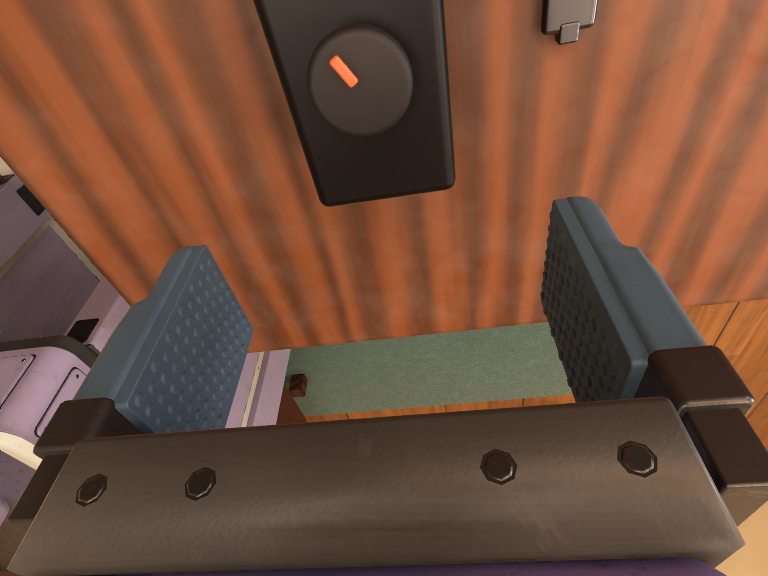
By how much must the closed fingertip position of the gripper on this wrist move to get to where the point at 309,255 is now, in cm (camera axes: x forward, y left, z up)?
(33.8, 7.9, 3.0)

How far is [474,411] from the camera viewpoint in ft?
0.217

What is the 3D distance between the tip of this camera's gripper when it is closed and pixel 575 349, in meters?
0.057

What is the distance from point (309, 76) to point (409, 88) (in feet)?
0.176

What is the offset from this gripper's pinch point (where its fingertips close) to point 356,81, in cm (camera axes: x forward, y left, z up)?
(9.9, 1.4, 10.4)

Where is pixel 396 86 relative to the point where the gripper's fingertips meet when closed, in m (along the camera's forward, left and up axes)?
(0.104, -0.007, 0.104)

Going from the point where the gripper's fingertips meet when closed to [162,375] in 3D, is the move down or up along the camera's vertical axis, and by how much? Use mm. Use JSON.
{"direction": "down", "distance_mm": 24}

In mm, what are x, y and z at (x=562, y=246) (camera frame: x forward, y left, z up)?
(108, -44, 10)

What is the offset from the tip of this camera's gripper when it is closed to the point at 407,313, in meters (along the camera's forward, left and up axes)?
(0.403, -0.029, -0.036)

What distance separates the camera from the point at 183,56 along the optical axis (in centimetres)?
32.9

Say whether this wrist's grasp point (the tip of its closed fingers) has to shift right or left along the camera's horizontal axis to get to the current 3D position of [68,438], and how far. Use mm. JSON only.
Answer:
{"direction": "left", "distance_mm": 58}

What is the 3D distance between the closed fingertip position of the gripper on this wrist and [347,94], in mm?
148

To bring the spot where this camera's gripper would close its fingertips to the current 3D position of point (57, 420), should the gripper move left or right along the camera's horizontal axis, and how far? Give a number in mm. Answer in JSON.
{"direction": "left", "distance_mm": 62}

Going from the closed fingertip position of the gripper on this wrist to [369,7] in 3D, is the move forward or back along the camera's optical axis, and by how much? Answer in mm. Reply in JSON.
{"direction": "forward", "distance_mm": 97}

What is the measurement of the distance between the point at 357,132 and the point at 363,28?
5.3 cm

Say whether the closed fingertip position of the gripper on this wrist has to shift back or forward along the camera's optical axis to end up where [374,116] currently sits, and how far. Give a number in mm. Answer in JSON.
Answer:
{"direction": "forward", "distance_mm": 116}

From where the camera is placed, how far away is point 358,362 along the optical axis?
6.407ft

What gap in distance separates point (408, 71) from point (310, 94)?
54mm

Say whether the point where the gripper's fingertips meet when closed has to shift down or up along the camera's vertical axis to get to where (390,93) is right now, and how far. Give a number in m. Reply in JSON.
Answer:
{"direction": "up", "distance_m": 0.101}

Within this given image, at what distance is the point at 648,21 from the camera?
0.311 meters
